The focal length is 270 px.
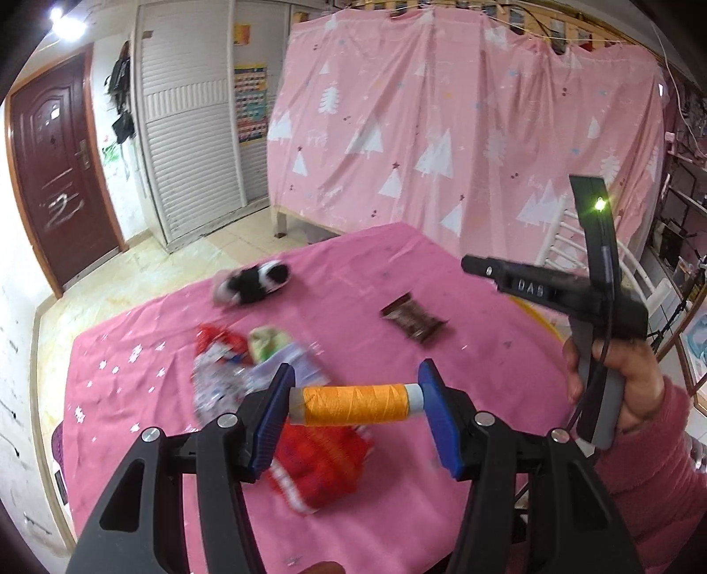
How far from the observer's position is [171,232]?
1673mm

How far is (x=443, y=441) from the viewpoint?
76mm

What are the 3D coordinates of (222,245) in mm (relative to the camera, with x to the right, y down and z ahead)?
(-992, -413, 1821)

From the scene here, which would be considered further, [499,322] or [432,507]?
[499,322]

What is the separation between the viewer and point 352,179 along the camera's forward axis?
4.259 feet

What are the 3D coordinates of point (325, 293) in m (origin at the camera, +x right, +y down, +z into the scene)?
(-0.035, -0.009, 0.322)

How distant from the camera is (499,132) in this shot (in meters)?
0.837

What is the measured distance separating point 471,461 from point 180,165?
84.99 inches

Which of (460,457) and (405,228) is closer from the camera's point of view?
(460,457)

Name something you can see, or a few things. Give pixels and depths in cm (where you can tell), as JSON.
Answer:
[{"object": "black-and-white sock", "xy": [254, 285], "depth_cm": 28.5}, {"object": "pink curtain", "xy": [442, 132], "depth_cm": 96.2}, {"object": "brown snack wrapper", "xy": [410, 319], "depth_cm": 29.2}, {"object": "orange thread spool", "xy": [353, 404]}, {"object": "pink tablecloth", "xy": [397, 274], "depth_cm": 35.5}]

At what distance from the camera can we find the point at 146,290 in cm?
142.5

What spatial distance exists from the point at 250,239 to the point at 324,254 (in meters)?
1.708

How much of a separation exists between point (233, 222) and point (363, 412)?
7.733ft

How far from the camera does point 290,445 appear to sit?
0.149 metres

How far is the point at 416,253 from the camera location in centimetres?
39.2

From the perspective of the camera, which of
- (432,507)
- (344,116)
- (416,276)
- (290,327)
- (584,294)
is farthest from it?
(344,116)

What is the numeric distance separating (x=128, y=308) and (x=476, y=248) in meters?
2.013

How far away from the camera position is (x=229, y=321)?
11.00 inches
